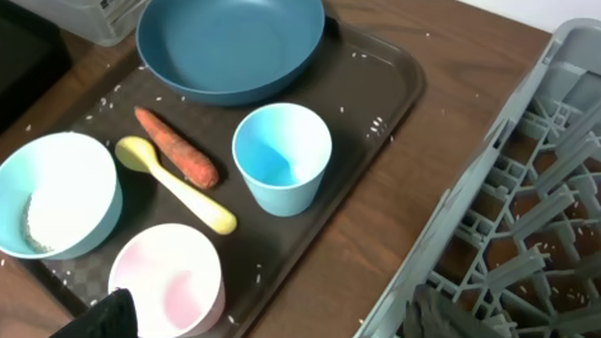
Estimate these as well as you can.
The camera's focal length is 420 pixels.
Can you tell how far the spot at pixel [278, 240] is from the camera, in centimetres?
36.8
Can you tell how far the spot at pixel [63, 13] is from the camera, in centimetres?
46.4
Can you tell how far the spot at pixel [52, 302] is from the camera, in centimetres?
34.0
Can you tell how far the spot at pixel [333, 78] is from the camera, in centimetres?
45.7
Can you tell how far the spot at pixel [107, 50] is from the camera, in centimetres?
48.4
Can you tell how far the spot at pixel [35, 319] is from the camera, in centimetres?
33.5
